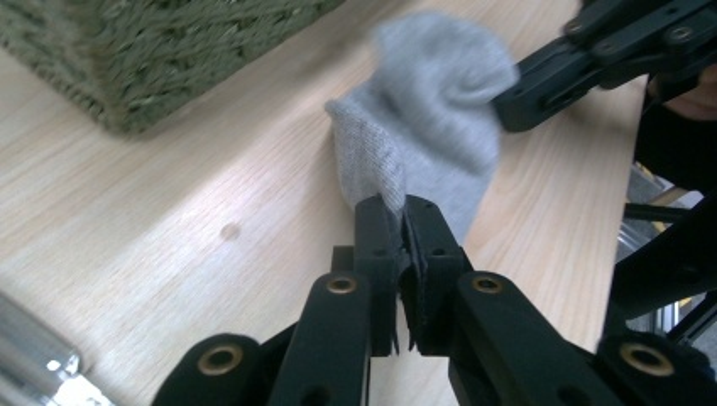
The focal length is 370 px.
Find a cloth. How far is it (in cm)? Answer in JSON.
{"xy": [416, 127], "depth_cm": 16.3}
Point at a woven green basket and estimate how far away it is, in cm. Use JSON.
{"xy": [131, 54], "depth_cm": 10.4}
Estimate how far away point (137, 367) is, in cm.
10.2
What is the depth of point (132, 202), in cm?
12.0
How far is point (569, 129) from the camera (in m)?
0.227
